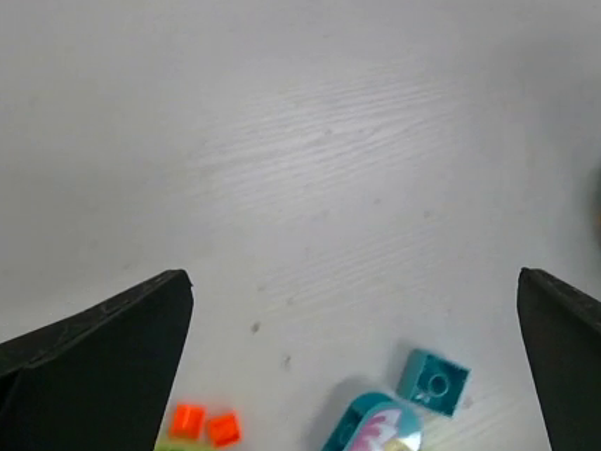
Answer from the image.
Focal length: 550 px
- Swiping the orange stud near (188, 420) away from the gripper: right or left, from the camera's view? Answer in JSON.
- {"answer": "left"}
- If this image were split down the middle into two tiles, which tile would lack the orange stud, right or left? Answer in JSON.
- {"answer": "right"}
